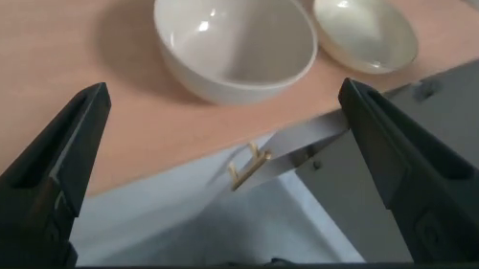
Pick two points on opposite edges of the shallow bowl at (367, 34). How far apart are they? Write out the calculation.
Physical size ≈ 12.9 cm
Edges: (313, 1), (411, 62)
Apparent size = √((411 - 313)² + (62 - 1)²) = 115 px
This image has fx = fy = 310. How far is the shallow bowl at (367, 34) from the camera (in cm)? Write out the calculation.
Distance = focal length × physical size / apparent size = 310 × 12.9 / 115 = 34.8 cm
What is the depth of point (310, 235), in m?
1.045
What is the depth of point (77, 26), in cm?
26.7
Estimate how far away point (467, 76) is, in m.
0.525
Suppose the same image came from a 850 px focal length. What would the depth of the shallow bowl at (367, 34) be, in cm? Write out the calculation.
Distance = focal length × physical size / apparent size = 850 × 12.9 / 115 = 95.3 cm
